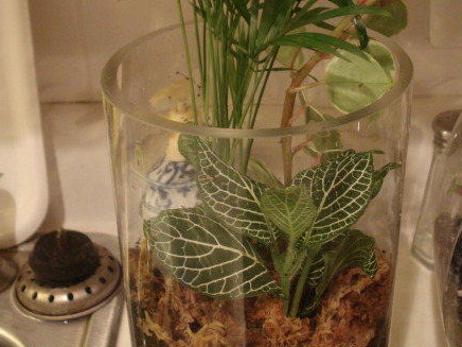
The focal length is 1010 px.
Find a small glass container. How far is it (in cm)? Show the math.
Location: (429, 193)
Endpoints: (421, 261), (446, 110)
Size in the image = √((446 − 421)² + (261 − 110)²) = 153 px
True size ≈ 11.5 cm
Depth = focal length × true size / size in the image = 1010 × 11.5 / 153 = 75.9 cm
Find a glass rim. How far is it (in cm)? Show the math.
Location: (247, 133)
Endpoints: (105, 97), (400, 97)
Size in the image = 400 − 105 = 295 px
True size ≈ 15.3 cm
Depth = focal length × true size / size in the image = 1010 × 15.3 / 295 = 52.4 cm
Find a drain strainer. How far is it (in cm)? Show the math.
Location: (67, 277)
Endpoints: (15, 294), (117, 261)
Size in the image = √((117 − 15)² + (294 − 261)²) = 107 px
True size ≈ 7.6 cm
Depth = focal length × true size / size in the image = 1010 × 7.6 / 107 = 71.7 cm
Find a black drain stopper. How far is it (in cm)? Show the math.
Location: (64, 258)
Endpoints: (29, 262), (98, 253)
Size in the image = √((98 − 29)² + (262 − 253)²) = 70 px
True size ≈ 4.9 cm
Depth = focal length × true size / size in the image = 1010 × 4.9 / 70 = 70.7 cm
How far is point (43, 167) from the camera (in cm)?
79.2
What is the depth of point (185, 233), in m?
0.521
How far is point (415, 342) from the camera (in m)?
0.708
